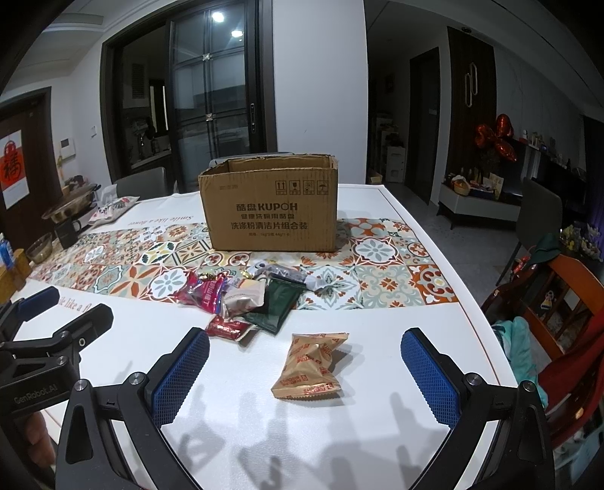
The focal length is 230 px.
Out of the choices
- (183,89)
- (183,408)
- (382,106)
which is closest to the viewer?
(183,408)

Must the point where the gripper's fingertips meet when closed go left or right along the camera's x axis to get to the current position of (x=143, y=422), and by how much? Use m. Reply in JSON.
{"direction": "left", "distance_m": 0.048}

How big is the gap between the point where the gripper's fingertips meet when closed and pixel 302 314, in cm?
17.2

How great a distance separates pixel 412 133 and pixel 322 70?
2.363 m

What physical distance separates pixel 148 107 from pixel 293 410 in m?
3.616

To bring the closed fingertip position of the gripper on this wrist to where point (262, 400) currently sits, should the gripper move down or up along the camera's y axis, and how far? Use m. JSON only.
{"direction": "down", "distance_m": 0.104}

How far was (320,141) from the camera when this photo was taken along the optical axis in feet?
4.514

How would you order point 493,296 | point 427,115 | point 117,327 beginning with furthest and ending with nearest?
1. point 427,115
2. point 493,296
3. point 117,327

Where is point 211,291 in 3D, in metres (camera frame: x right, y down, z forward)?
(-0.132, 0.044, 0.304)

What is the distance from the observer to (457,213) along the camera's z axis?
6.670 ft

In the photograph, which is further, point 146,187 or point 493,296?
point 146,187

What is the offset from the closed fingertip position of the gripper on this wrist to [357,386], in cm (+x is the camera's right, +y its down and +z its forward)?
(5.2, 9.4, 7.9)

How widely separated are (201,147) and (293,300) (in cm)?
167.8

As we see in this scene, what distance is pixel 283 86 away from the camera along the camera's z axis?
3.816 feet

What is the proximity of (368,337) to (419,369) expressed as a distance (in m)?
0.184

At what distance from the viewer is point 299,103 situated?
123.1 cm

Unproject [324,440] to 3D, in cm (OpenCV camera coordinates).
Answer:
(1.7, 16.3, 16.3)

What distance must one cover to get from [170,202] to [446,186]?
2.458 metres

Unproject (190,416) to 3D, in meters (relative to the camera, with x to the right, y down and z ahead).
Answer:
(-0.118, 0.160, 0.176)

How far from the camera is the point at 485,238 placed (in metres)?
1.907

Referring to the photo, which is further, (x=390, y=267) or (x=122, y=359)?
(x=390, y=267)

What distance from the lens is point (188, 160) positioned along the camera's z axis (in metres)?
1.543

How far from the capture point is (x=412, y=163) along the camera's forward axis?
300.1 cm

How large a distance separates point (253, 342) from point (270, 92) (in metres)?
1.493

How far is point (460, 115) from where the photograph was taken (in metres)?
1.684

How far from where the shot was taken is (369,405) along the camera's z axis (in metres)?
0.189

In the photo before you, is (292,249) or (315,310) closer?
(315,310)
